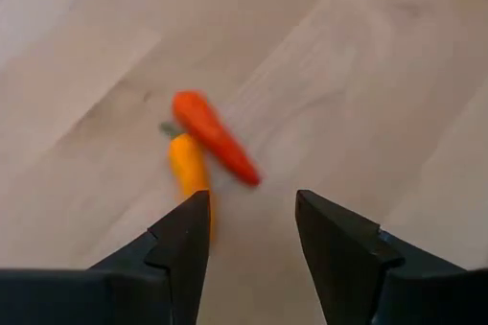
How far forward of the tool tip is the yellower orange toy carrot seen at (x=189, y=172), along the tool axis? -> 2.6 cm
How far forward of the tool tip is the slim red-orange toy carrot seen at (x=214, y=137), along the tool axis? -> 3.4 cm
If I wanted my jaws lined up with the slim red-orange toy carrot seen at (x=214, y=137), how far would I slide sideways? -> left 1.5 cm
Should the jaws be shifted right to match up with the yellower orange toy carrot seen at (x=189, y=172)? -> no
